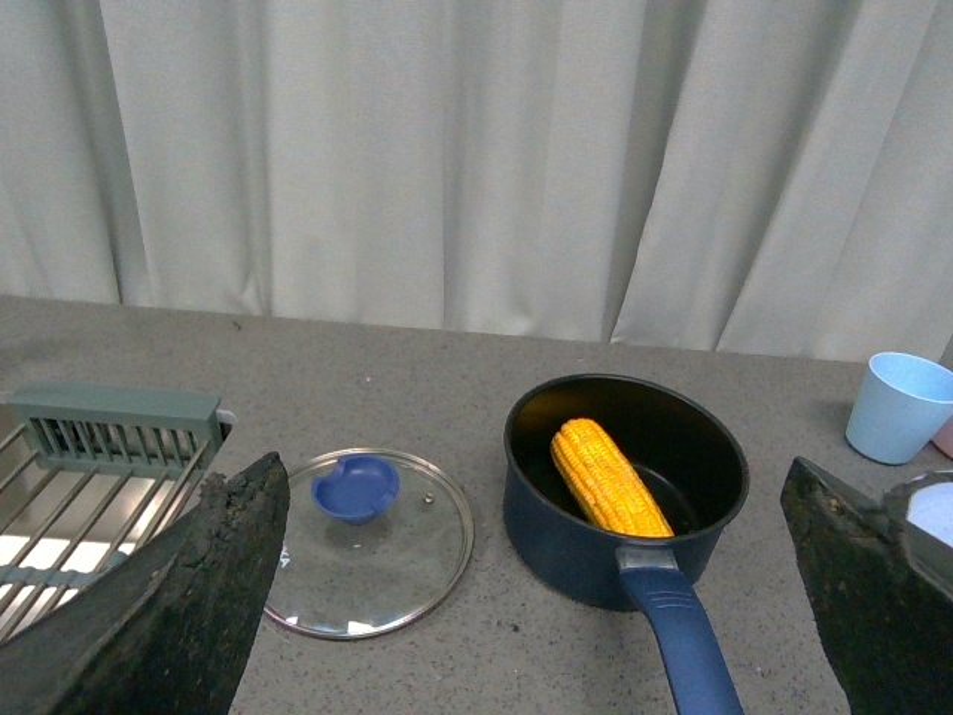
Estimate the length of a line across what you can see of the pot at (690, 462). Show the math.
Physical span ≈ 13.9 cm
Opposite edges: (510, 540), (714, 546)
Apparent span = √((714 - 510)² + (546 - 540)²) = 204 px
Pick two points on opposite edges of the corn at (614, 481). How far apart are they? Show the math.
Physical span ≈ 4.8 cm
Opposite edges: (579, 505), (634, 469)
Apparent span = √((634 - 579)² + (505 - 469)²) = 66 px
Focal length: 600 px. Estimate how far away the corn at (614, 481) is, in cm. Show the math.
Distance from the camera = focal length · physical span / apparent span = 600 · 4.8 / 66 = 43.6 cm
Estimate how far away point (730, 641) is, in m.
0.390
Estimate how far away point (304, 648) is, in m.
0.370
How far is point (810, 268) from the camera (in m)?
0.631
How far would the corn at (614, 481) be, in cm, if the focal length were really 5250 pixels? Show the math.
Distance from the camera = focal length · physical span / apparent span = 5250 · 4.8 / 66 = 381.8 cm
